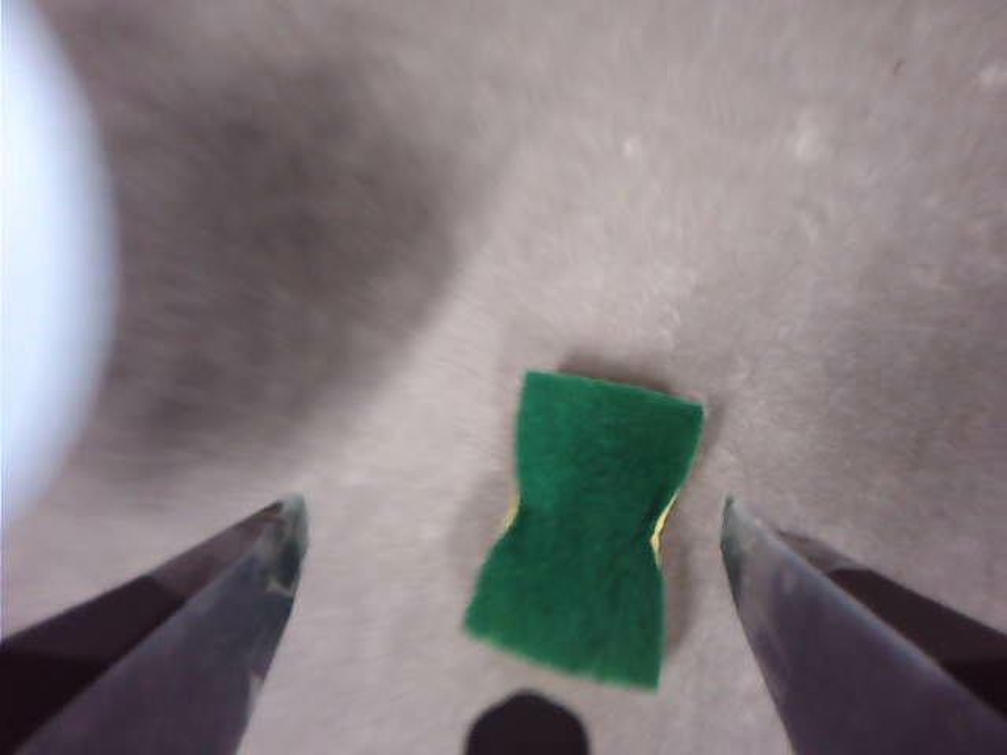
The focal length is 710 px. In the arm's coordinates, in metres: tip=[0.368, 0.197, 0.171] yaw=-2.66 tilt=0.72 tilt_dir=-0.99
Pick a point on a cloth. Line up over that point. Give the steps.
Cloth: at (590, 524)
Going straight down, the gripper lands at: (542, 567)
Error right in the picture ≈ 0.017 m
Error up in the picture ≈ 0.015 m
Picture right, in the arm's axes = (cos(yaw), sin(yaw)) = (cos(-2.66), sin(-2.66)) = (-0.886, -0.463)
Picture up, in the arm's axes = (-sin(yaw), cos(yaw)) = (0.463, -0.886)
Move = error right × picture right + error up × picture up = 0.017 × (-0.886, -0.463) + 0.015 × (0.463, -0.886) = (-0.008, -0.021) m
Target = tip + move = (0.368, 0.197) + (-0.008, -0.021) = (0.360, 0.176) m
Length of the move = √((-0.008)² + (-0.021)²) = 0.022 m
Lined up before moving (within 0.02 m)? 0.022 ≥ 0.02, so no
